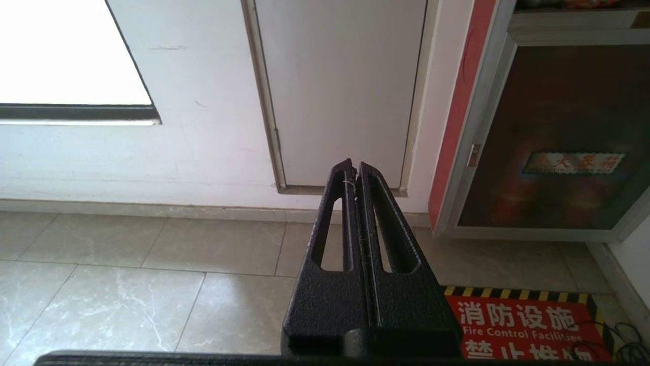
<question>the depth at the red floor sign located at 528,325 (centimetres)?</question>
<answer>111.8</answer>
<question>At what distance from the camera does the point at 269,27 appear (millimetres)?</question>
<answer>974</answer>
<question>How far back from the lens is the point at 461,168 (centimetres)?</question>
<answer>100.2</answer>
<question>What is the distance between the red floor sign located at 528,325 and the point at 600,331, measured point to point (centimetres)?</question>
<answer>22.6</answer>
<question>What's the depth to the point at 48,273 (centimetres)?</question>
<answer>132.5</answer>
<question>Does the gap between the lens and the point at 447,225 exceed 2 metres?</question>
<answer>Nope</answer>
